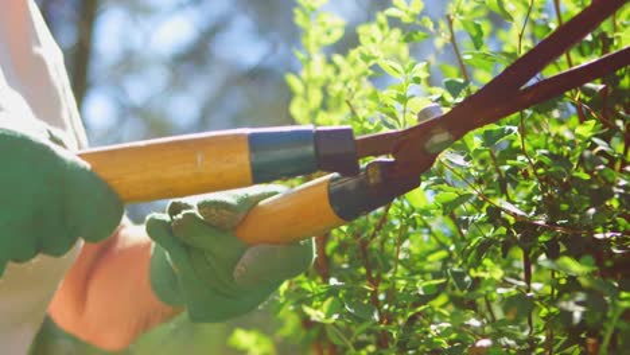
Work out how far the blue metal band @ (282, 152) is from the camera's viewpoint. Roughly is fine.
94 centimetres
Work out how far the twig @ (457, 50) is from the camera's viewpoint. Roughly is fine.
108 centimetres
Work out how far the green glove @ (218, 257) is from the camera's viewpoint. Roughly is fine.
105 centimetres
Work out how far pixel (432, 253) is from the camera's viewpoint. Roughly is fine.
112 centimetres
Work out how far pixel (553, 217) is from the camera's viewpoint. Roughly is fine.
95 centimetres
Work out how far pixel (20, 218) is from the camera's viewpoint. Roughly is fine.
94 centimetres
